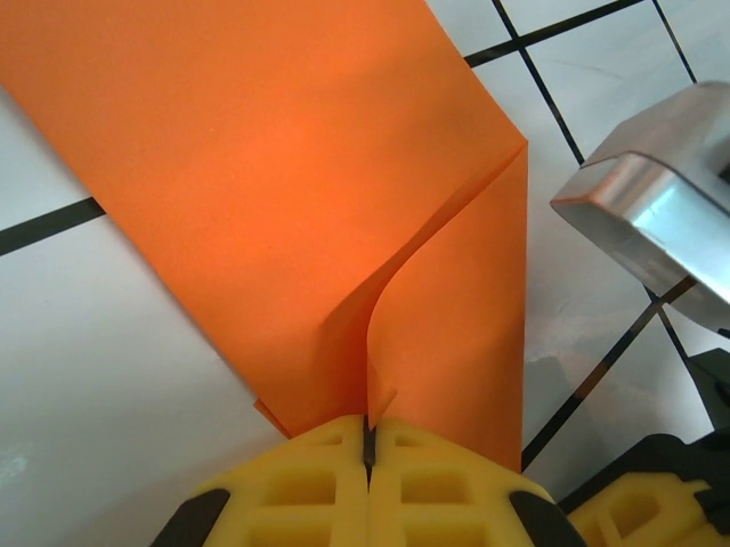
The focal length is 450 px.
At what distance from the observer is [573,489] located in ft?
0.403

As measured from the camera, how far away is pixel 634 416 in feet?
0.458

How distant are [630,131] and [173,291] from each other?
0.089 metres

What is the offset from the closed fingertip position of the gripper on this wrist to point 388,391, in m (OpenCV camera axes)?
(0.004, -0.009, 0.005)

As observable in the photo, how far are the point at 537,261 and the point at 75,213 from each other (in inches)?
4.57

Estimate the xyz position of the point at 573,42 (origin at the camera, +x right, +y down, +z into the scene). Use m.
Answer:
(0.076, -0.085, 0.162)

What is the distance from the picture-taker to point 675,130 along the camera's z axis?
6.2cm

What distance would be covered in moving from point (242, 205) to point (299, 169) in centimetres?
1.6

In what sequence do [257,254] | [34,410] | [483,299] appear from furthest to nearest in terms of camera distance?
[483,299]
[257,254]
[34,410]

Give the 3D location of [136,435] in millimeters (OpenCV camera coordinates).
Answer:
(-40, 28, 80)

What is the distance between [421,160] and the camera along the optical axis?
0.392ft

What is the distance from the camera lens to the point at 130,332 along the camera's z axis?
0.082m

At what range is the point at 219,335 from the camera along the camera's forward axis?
8.9 cm

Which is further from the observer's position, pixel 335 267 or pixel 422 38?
pixel 422 38

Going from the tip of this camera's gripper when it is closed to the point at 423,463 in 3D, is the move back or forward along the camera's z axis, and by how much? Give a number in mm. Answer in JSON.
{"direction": "back", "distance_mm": 22}

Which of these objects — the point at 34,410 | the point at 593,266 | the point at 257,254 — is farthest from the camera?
the point at 593,266

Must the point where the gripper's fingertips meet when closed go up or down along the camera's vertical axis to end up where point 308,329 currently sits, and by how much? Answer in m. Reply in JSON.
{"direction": "up", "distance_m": 0.023}

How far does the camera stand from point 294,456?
0.243ft

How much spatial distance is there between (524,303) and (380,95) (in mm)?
68

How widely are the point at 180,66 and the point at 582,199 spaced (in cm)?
8.5

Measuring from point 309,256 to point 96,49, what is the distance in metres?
0.059

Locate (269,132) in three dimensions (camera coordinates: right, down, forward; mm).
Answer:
(-21, -32, 101)

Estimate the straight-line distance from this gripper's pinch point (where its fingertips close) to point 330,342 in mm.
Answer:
22

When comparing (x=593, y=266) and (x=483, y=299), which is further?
(x=593, y=266)

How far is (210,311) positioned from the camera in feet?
0.291

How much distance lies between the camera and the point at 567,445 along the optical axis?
0.409 ft

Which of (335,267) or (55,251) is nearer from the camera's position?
(55,251)
